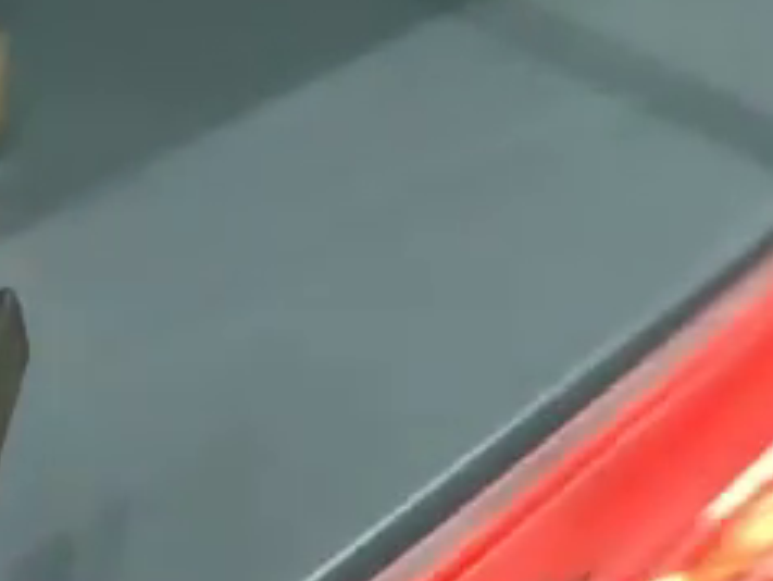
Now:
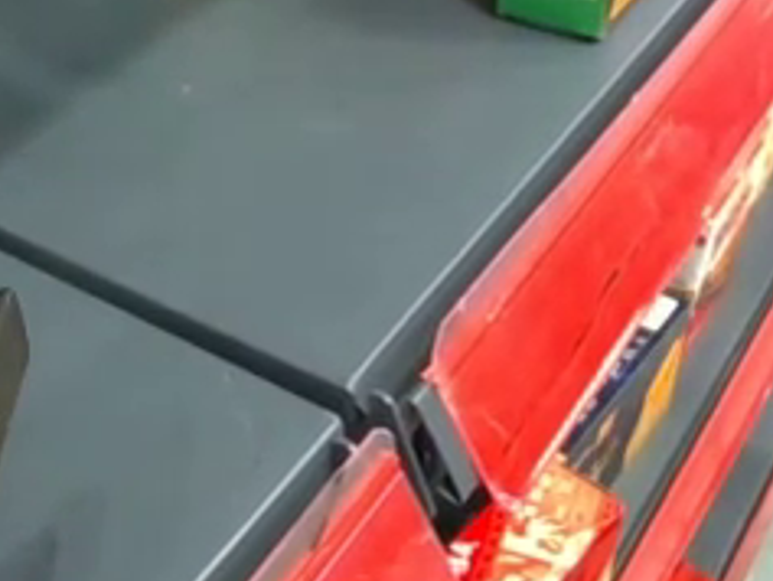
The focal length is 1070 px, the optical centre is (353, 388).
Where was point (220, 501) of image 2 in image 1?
[717, 216]
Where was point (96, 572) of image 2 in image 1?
[620, 246]
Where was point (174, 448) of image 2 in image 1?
[676, 179]
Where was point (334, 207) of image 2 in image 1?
out of view
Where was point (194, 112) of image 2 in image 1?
out of view
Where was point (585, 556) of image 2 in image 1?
out of view
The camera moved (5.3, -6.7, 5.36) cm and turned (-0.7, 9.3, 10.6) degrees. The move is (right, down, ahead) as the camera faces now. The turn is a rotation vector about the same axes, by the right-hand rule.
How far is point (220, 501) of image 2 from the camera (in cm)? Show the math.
In image 1: (717, 216)
Lens distortion: small
With the camera's turn undone = (717, 216) rotated by (0.7, -9.3, -10.6) degrees = (496, 163)
Disparity in y = 163 − 501 = -338 px
Pixels from centre = 163 − 388 = -225 px
Depth = (focal length × move down − pixels from centre × move ahead) / disparity = (1070 × (-6.7) − (-225) × 5.36) / (-338) = (-7169 − (-1206)) / (-338) = -5963 / (-338) = 17.6 cm
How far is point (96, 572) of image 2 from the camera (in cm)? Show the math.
In image 1: (620, 246)
Lens distortion: small
With the camera's turn undone = (620, 246) rotated by (0.7, -9.3, -10.6) degrees = (412, 206)
Disparity in y = 206 − 572 = -366 px
Pixels from centre = 206 − 388 = -182 px
Depth = (focal length × move down − pixels from centre × move ahead) / disparity = (1070 × (-6.7) − (-182) × 5.36) / (-366) = (-7169 − (-975.52)) / (-366) = -6193.48 / (-366) = 16.9 cm
